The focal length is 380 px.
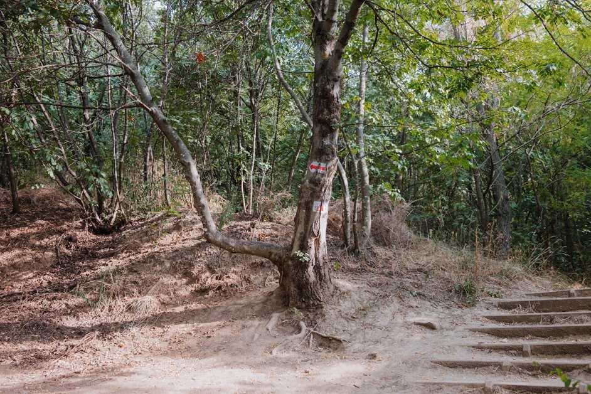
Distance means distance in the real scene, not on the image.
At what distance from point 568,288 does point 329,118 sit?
5.08 m

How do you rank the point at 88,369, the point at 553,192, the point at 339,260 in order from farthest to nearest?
the point at 553,192, the point at 339,260, the point at 88,369

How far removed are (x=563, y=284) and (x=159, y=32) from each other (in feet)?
31.6

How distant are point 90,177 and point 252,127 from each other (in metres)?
3.93

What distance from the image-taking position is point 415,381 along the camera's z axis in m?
3.84

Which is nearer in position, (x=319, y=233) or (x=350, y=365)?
(x=350, y=365)

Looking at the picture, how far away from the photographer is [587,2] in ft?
25.3

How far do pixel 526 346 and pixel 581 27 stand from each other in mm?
4139

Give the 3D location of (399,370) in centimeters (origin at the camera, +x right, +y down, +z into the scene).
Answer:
(114, 189, 418)

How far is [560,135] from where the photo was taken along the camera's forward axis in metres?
11.2

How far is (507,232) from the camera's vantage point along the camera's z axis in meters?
10.1

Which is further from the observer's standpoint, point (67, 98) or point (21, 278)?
point (67, 98)

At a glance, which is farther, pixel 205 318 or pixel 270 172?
pixel 270 172

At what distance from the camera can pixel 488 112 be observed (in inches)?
304

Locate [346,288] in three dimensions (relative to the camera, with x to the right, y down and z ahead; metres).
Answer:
(0.80, 1.42, 5.99)

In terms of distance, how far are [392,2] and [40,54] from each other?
19.2ft

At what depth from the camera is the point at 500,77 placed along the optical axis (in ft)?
19.8

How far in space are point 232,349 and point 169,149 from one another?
581 centimetres

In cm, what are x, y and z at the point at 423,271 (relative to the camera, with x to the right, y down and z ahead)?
(233, 135, 697)

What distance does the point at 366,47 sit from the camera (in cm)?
728

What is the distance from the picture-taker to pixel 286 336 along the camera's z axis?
521 cm

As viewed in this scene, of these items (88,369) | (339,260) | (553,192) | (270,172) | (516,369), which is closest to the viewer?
(516,369)

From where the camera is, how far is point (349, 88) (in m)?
11.3
